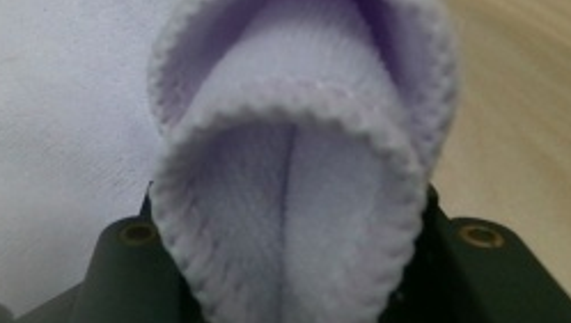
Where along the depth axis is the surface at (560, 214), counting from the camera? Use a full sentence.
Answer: The estimated depth of the surface at (560, 214) from the camera is 13.1 cm.
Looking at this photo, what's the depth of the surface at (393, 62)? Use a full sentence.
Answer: The surface at (393, 62) appears at a camera distance of 6.6 cm.
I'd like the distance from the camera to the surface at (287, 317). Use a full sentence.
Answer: The range from the camera to the surface at (287, 317) is 7.8 cm.
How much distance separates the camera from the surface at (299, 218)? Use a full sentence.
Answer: The surface at (299, 218) is at a depth of 7.9 cm.
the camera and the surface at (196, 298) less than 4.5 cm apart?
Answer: No
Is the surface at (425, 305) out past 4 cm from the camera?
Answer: Yes
